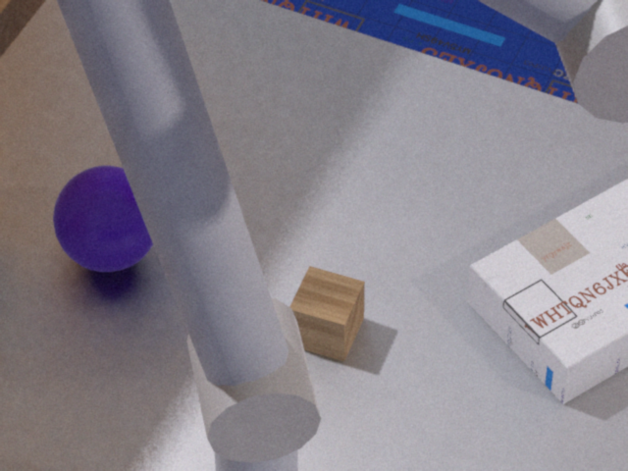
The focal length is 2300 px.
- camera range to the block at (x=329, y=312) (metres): 1.38
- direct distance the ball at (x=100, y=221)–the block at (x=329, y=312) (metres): 0.15
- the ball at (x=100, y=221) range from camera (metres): 1.40
